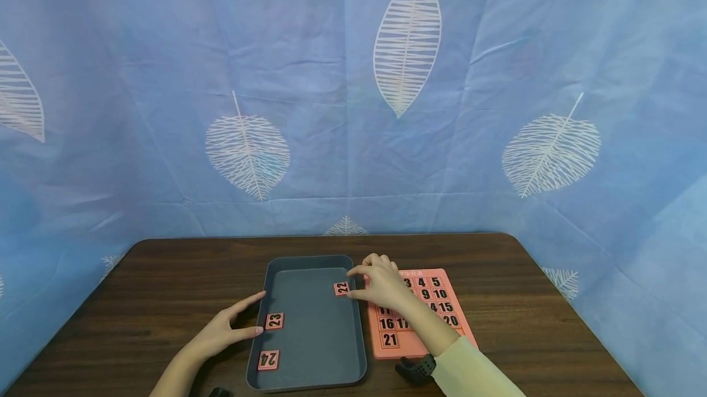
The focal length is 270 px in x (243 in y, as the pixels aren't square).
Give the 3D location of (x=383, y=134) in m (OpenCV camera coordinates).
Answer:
(0.060, -0.143, 0.545)

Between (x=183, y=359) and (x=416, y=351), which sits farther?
(x=416, y=351)

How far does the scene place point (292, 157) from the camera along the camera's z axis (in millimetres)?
575

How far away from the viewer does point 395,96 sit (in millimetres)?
492

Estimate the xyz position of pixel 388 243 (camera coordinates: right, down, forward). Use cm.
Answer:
(8.9, 12.8, 69.9)

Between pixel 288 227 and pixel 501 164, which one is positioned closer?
pixel 501 164

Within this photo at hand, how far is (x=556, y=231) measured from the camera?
24.58 inches

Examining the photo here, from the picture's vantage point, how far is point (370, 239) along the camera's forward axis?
72.4 cm

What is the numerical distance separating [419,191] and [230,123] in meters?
0.443

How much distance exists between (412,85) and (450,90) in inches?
2.95

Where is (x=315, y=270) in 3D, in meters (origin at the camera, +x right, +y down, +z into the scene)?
(-0.086, 0.180, 0.606)

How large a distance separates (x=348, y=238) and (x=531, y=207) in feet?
1.506

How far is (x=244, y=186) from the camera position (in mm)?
602

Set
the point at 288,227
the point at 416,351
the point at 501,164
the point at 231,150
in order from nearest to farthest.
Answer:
the point at 416,351, the point at 231,150, the point at 501,164, the point at 288,227

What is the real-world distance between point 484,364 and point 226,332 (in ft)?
1.281

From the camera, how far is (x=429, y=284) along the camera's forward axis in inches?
23.32

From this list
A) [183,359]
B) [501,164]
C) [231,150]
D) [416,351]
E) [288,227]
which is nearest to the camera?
[183,359]

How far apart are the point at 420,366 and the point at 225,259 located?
0.484 meters

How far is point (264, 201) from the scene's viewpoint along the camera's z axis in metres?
0.639

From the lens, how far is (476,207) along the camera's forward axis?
0.703 m

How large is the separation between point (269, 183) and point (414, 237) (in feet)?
1.333

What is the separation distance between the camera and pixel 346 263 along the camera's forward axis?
612mm

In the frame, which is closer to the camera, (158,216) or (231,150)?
(231,150)
